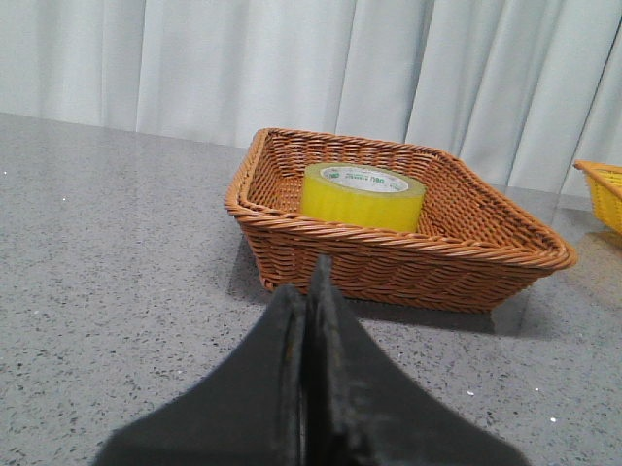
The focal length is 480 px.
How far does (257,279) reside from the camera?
0.359 metres

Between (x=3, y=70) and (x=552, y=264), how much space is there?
0.809 m

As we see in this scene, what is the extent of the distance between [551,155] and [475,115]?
15.1cm

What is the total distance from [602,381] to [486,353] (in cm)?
7.1

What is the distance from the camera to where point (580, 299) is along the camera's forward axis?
41.3cm

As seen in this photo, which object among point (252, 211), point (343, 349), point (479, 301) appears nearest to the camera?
point (343, 349)

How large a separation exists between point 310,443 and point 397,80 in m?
0.724

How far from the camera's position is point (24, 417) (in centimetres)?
20.9

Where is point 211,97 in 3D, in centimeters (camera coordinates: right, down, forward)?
(-15.9, -18.1, 75.7)

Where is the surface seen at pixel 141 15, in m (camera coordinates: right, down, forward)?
(-0.251, -0.290, 0.708)

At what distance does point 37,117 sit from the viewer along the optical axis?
0.768 m

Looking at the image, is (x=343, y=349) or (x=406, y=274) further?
(x=406, y=274)

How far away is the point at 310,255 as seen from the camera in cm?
31.2

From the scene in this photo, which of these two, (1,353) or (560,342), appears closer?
(1,353)

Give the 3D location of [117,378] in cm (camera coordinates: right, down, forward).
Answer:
(-9.7, 8.3, 24.0)

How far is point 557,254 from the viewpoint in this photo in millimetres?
314

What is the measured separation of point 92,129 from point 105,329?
0.560 meters

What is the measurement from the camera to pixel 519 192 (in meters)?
0.773

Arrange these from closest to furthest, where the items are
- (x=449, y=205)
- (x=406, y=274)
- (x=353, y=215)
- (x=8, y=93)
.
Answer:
(x=406, y=274) < (x=353, y=215) < (x=449, y=205) < (x=8, y=93)

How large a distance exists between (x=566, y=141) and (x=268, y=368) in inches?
33.05

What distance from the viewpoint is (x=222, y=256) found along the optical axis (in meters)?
0.387

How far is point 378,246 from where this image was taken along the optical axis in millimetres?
299

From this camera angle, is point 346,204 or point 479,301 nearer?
point 479,301
